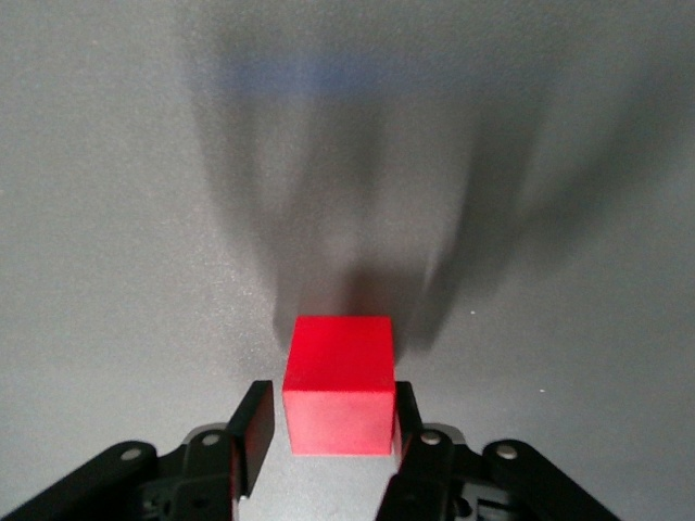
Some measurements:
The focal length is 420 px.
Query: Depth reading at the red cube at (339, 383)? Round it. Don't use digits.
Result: Five inches.
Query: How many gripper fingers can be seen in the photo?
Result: Two
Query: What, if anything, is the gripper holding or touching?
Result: One of its fingers appears to be touching a red cube.
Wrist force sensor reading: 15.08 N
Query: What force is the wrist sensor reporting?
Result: 15.08 N
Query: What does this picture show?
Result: A red cube sits on a plain grey surface between the two black fingers of a gripper, with shadows spreading out behind it.
